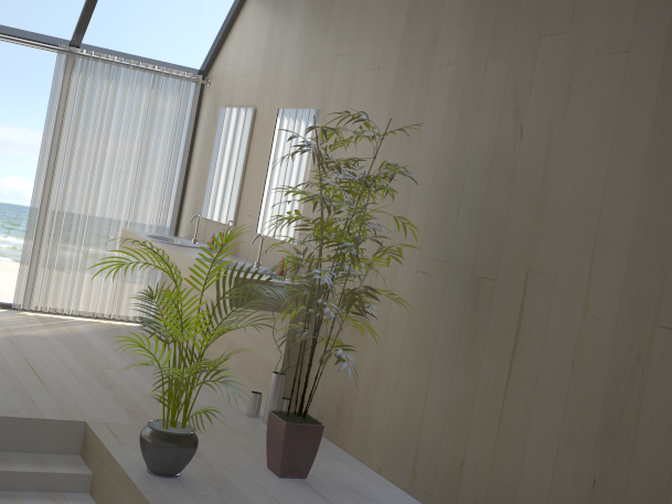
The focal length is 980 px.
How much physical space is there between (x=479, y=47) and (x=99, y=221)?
13.1 ft

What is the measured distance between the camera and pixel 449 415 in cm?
454

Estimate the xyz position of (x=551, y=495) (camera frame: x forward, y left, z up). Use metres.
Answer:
(3.91, -0.83, -0.94)

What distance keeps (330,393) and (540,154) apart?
199 centimetres

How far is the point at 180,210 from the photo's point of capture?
8061 millimetres

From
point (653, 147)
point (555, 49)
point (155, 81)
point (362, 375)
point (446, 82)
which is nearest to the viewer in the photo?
point (653, 147)

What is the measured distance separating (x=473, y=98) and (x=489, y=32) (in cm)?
32

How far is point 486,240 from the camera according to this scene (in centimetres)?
446

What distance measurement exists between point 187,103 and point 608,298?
4.84 meters

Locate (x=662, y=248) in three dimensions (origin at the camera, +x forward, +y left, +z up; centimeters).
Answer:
(357, -116, 2)

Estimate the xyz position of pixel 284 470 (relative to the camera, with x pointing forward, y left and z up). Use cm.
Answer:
(458, 24, -101)

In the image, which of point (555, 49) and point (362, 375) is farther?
point (362, 375)

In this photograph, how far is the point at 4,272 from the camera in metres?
17.2

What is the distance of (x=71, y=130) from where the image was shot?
748cm

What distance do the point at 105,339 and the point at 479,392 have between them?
3566 millimetres

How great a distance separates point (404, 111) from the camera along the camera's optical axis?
5204mm

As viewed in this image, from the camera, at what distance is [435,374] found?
4669 mm

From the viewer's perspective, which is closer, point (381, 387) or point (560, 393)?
point (560, 393)

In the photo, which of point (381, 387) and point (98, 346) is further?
point (98, 346)

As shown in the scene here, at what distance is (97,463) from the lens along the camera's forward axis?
181 inches

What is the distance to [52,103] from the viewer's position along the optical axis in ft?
24.1

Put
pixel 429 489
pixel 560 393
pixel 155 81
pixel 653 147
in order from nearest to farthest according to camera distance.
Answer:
pixel 653 147, pixel 560 393, pixel 429 489, pixel 155 81

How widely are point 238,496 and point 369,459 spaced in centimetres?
105
